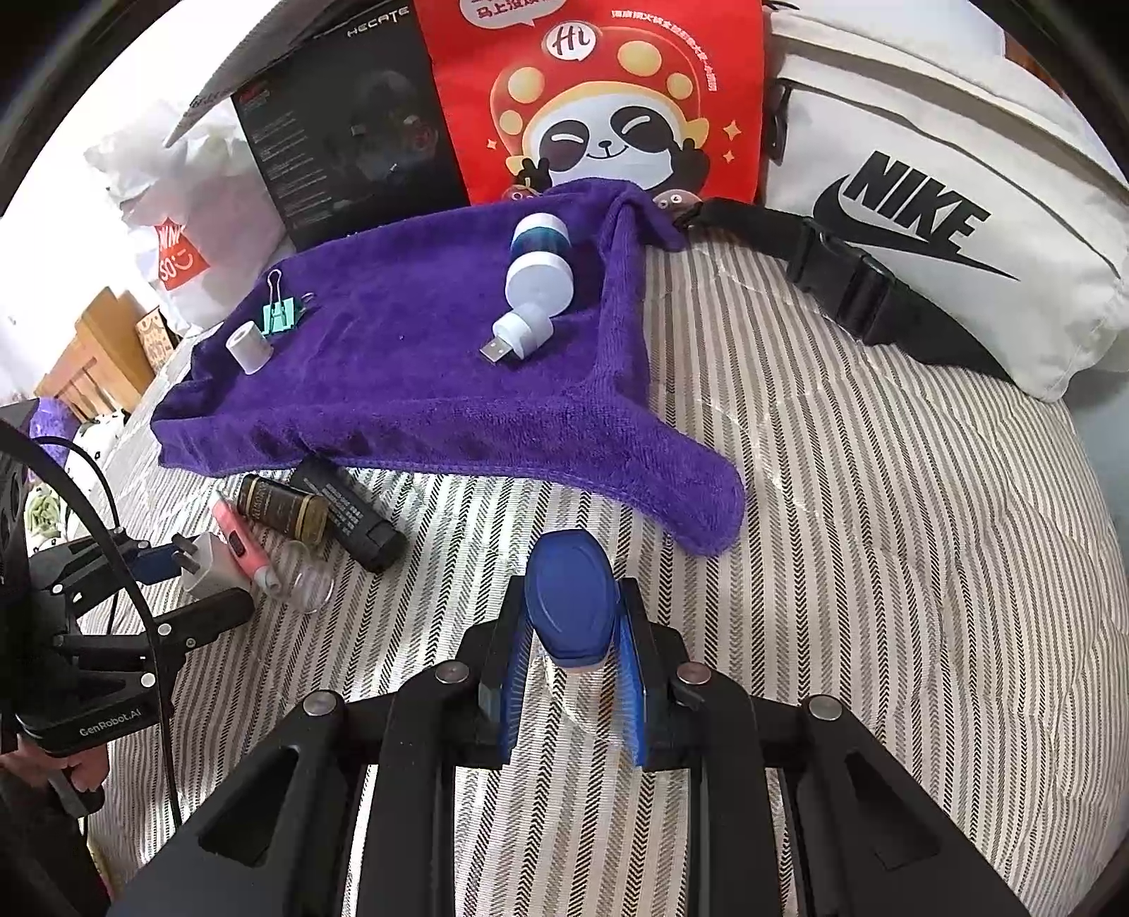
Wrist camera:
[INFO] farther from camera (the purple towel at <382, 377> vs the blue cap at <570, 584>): the purple towel
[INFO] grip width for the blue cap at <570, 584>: 2.2 centimetres
